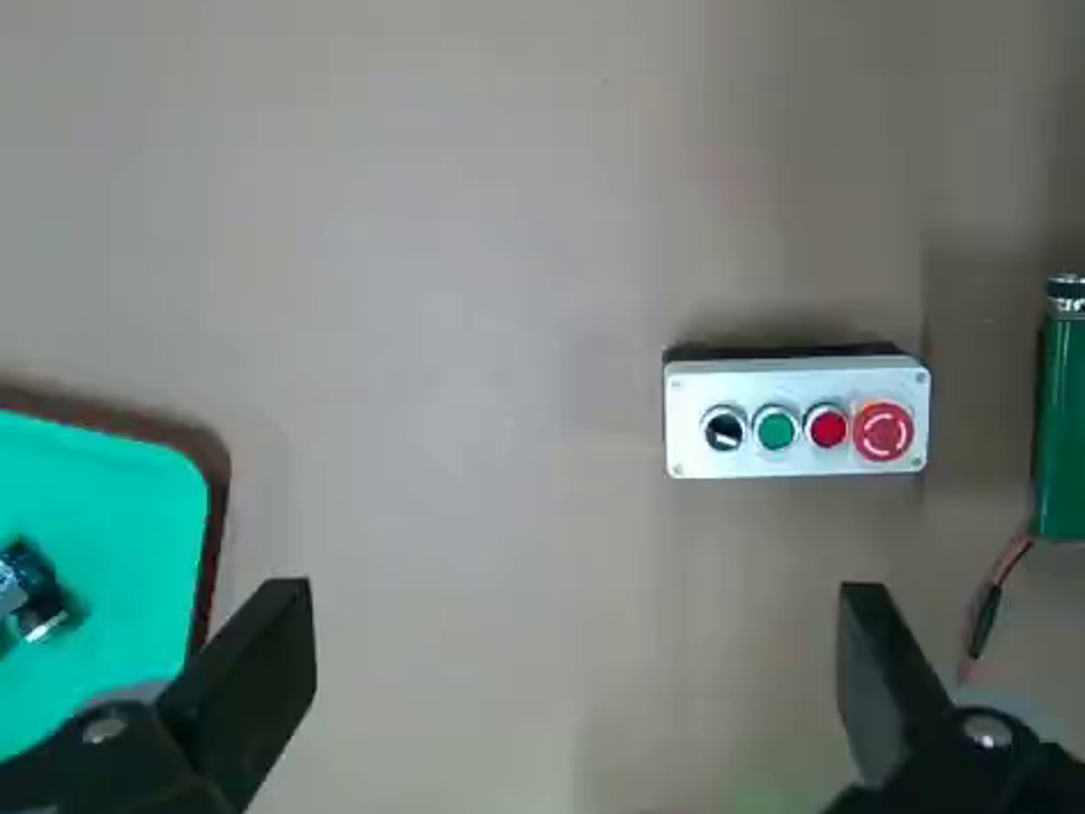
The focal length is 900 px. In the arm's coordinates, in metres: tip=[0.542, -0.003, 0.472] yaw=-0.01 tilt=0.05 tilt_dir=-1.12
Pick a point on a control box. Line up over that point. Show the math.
Control box: pixel (745, 415)
Going straight down, the gripper lands at: (614, 266)
Error right in the image ≈ 0.085 m
Error up in the image ≈ -0.089 m
Image right, in the arm's axes = (cos(yaw), sin(yaw)) = (cos(-0.01), sin(-0.01)) = (1.000, -0.010)
Image up, in the arm's axes = (-sin(yaw), cos(yaw)) = (0.010, 1.000)
Move = error right × image right + error up × image up = 0.085 × (1.000, -0.010) + (-0.089) × (0.010, 1.000) = (0.084, -0.090) m
Target = tip + move = (0.542, -0.003) + (0.084, -0.090) = (0.626, -0.093) m
Length of the move = √(0.084² + (-0.090)²) = 0.123 m
Lined up already (within 0.02 m)? 0.123 ≥ 0.02, so no
